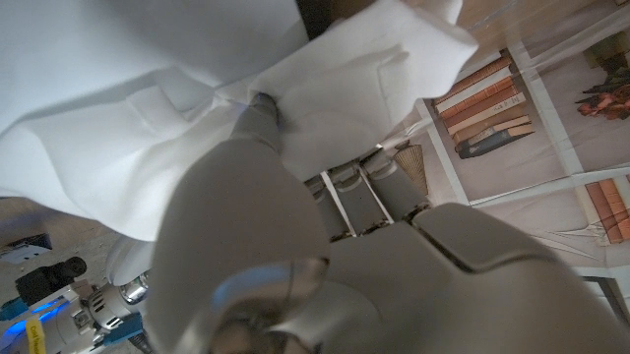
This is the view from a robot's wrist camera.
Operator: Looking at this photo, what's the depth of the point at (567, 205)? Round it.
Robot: About 39 centimetres
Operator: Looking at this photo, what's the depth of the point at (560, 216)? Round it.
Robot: About 40 centimetres
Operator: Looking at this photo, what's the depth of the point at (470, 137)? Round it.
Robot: About 46 centimetres
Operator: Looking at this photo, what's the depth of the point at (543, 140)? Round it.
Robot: About 39 centimetres
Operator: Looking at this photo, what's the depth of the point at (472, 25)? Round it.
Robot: About 21 centimetres
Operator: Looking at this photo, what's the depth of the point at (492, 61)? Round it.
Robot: About 41 centimetres
